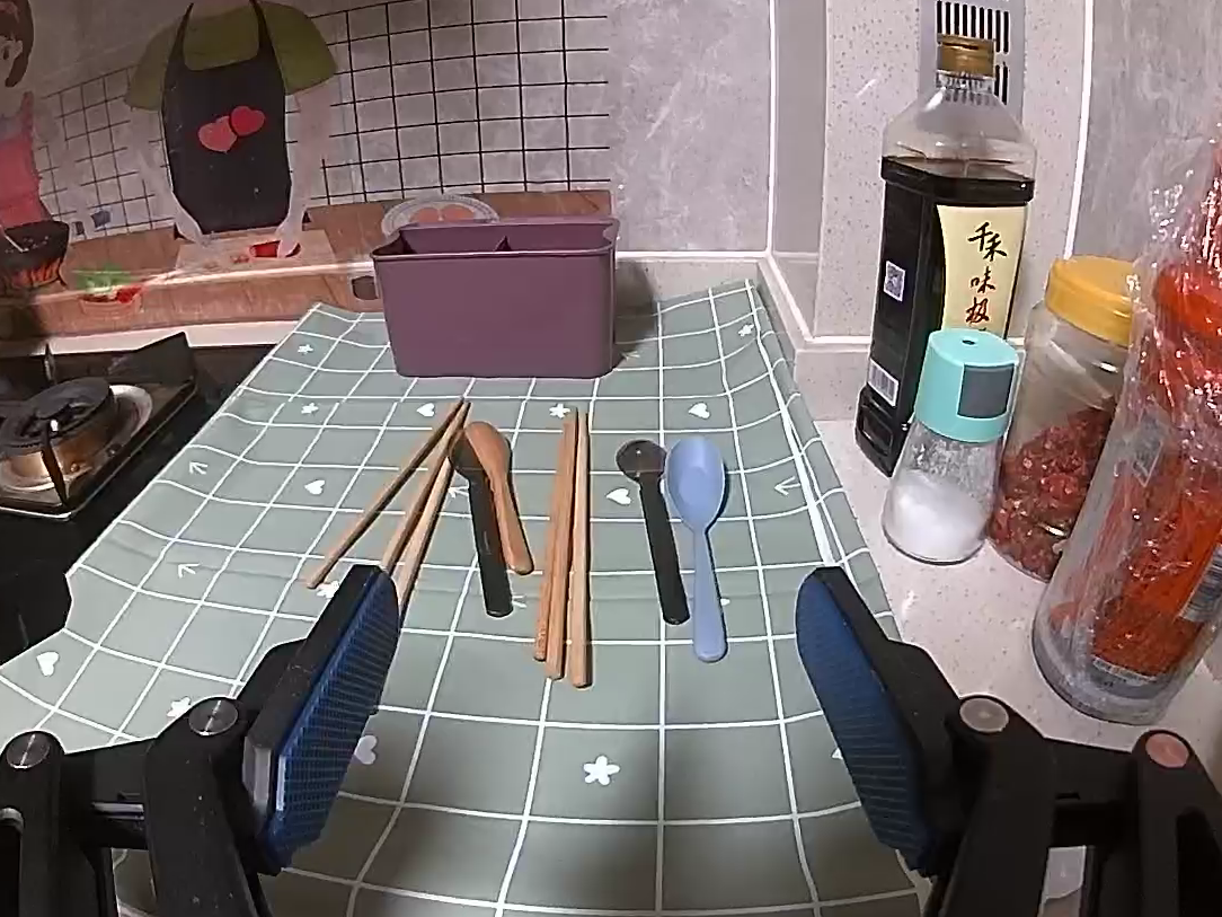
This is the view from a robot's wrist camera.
**Which way should the wrist camera pan, left or right, to bring the soy sauce bottle at (959, 164) to the middle of the image? Return JSON.**
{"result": "right"}

**To drag the soy sauce bottle at (959, 164) away from the centre of the photo, which way should it be pulled, right or left? Return JSON.**
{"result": "right"}

